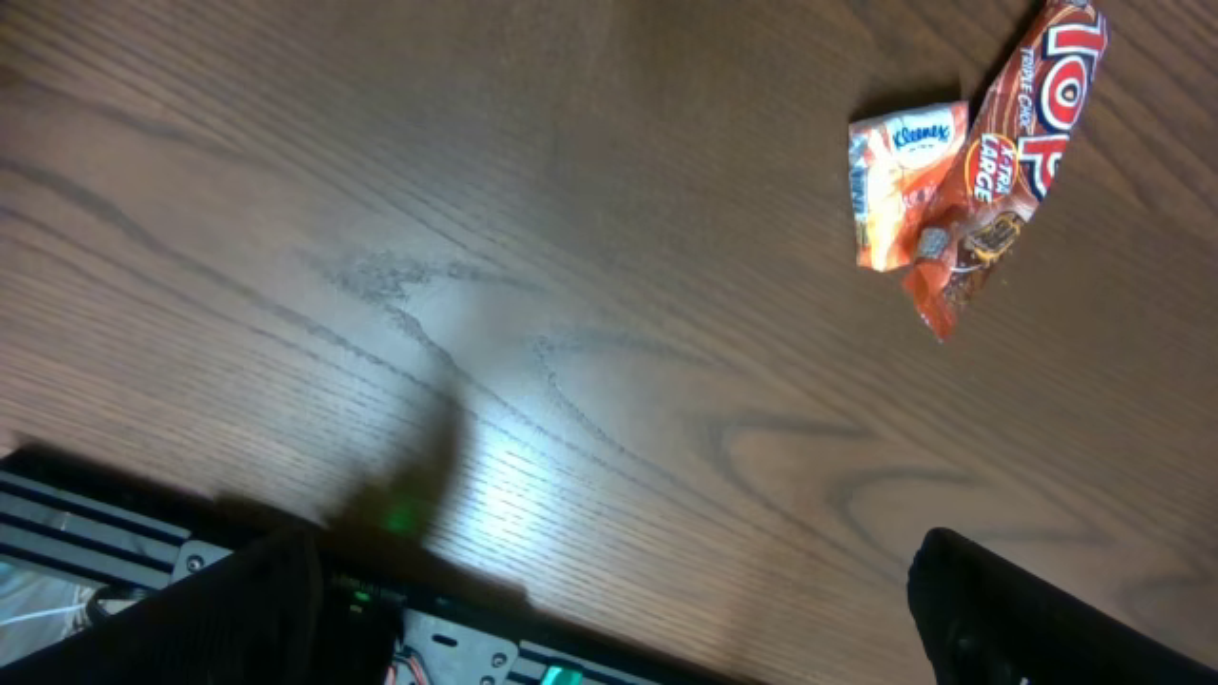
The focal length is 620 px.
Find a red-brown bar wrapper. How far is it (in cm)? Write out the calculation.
Position in the image: (992, 193)
Edge pixels: (965, 144), (1050, 188)
Span in pixels = sqrt((1050 - 965)**2 + (188 - 144)**2) = 96 px
True span ~ 4.4 cm
Distance = focal length * true span / span in pixels = 620 * 4.4 / 96 = 28.4 cm
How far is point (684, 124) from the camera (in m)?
0.311
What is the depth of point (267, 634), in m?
0.085
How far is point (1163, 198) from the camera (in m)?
0.341
